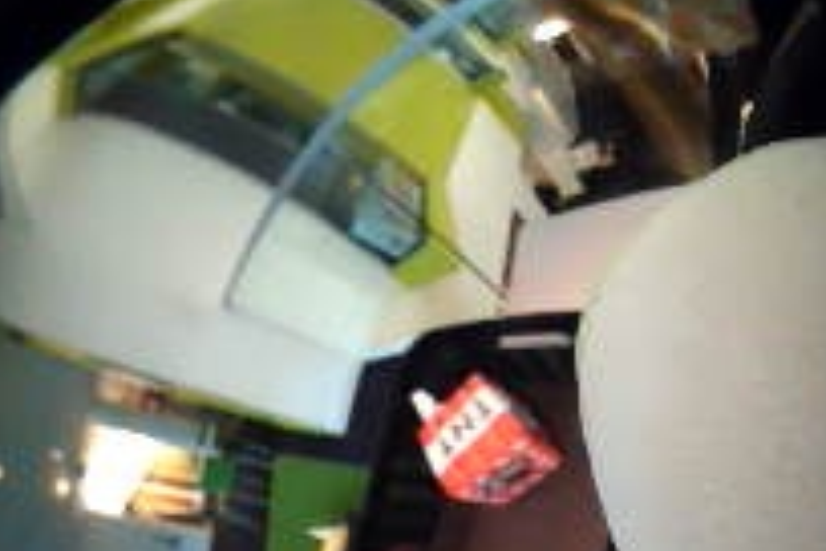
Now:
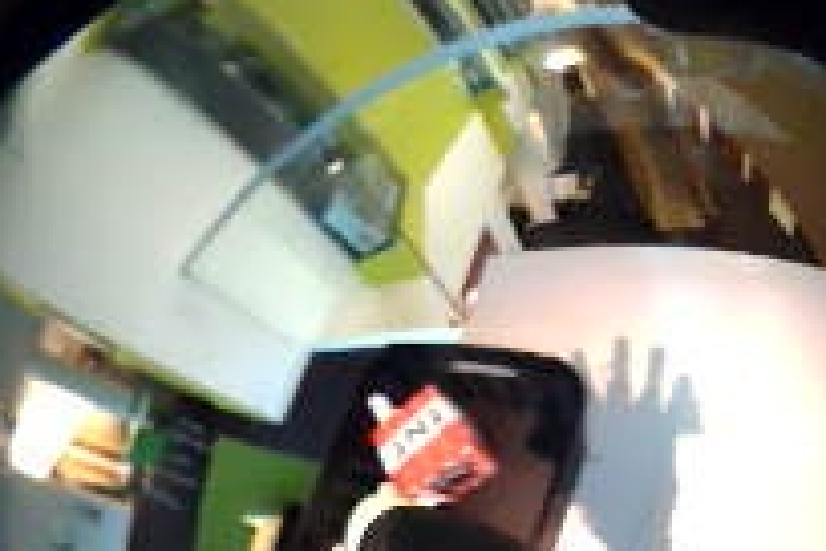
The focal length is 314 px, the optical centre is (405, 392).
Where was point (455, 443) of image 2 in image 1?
[507, 437]
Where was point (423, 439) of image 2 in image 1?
[471, 435]
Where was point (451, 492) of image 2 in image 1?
[507, 492]
